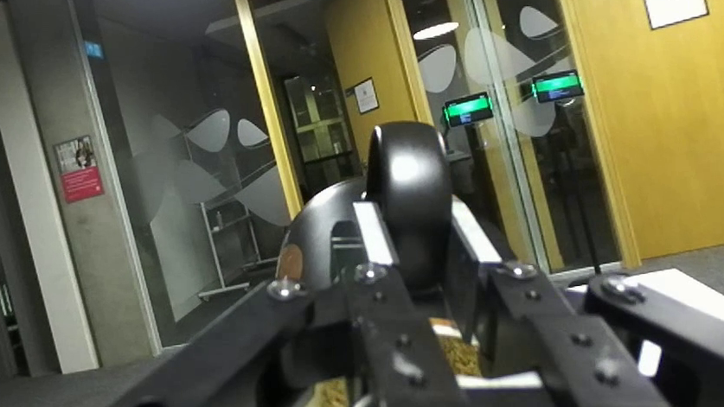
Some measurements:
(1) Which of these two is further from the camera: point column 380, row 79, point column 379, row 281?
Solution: point column 380, row 79
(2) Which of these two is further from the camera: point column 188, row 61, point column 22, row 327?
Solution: point column 188, row 61
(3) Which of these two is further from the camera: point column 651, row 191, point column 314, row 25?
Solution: point column 314, row 25
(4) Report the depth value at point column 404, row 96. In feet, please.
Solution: 12.8
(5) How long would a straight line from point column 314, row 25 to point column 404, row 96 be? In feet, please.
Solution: 4.3
